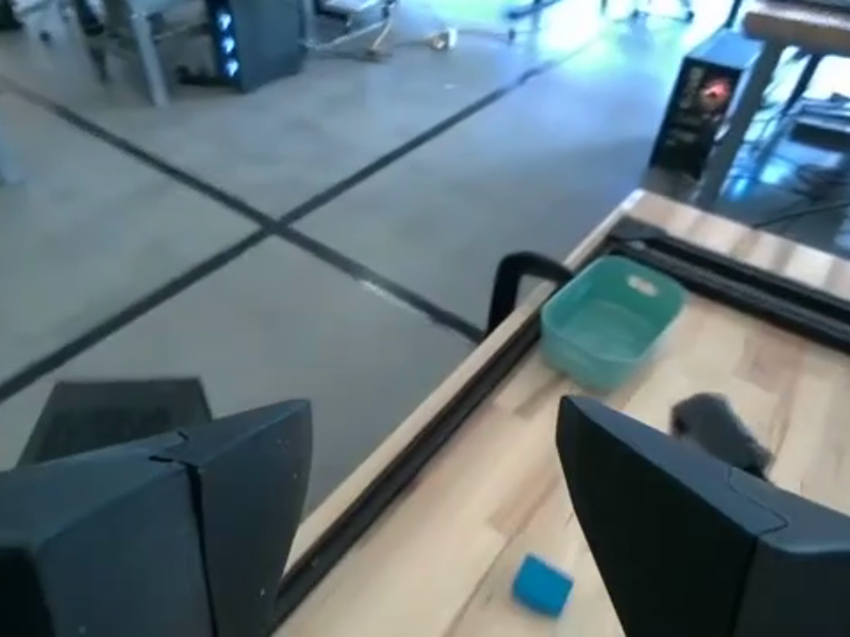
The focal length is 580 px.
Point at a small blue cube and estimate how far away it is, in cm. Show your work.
Pixel: (542, 584)
Edge pixels: (518, 575), (565, 599)
Apparent size = sqrt((565 - 518)^2 + (599 - 575)^2) = 53 px
Real size ≈ 3.8 cm
Distance = focal length * real size / apparent size = 580 * 3.8 / 53 = 41.6 cm
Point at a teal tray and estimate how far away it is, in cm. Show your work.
Pixel: (610, 315)
Edge pixels: (563, 289), (652, 351)
Apparent size = sqrt((652 - 563)^2 + (351 - 289)^2) = 108 px
Real size ≈ 11.8 cm
Distance = focal length * real size / apparent size = 580 * 11.8 / 108 = 63.4 cm
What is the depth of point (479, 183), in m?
2.60
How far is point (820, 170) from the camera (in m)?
2.36
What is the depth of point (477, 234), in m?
2.30
